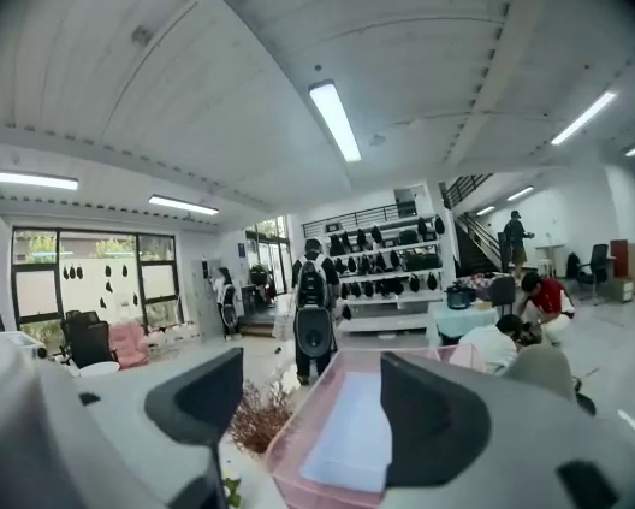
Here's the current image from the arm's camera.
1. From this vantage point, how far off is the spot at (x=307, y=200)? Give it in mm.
It's roughly 3831 mm from the lens.
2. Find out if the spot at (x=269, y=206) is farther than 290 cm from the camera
yes
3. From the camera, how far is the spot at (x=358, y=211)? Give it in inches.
330.7 in or so.
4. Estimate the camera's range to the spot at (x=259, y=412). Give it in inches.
Close to 12.4 in.
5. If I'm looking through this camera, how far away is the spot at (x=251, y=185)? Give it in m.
Estimated at 2.985 m.
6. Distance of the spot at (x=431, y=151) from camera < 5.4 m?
yes
